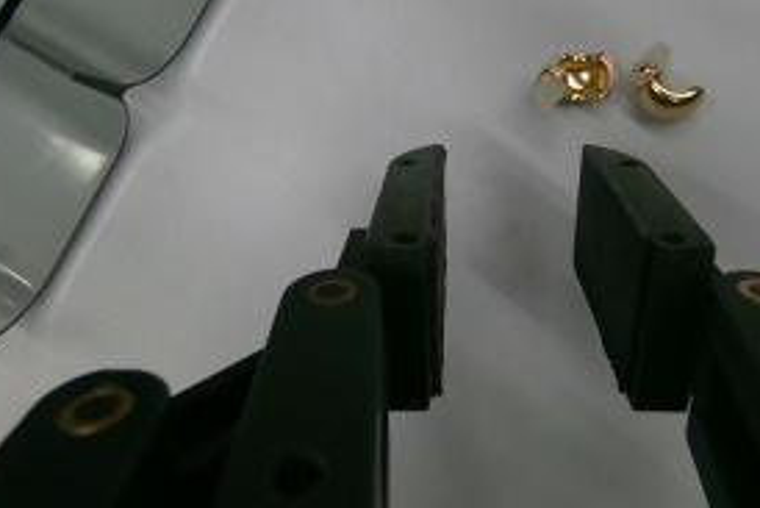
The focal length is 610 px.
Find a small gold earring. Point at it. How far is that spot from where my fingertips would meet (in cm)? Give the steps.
Where the fingertips would meet: at (509, 209), depth ~ 11.2 cm
Small gold earring: at (575, 81), depth ~ 12.2 cm
Ahead = object depth - fingertip depth = 12.2 - 11.2 = 1.0 cm
Right of the fingertips ~ 1.4 cm
Down from the fingertips ~ -2.5 cm
Distance = sqrt(ahead**2 + right**2 + down**2) = sqrt(1.0**2 + 1.4**2 + (-2.5)**2) = 3.0 cm
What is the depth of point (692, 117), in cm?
12.5
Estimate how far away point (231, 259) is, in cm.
12.7
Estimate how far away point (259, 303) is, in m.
0.126
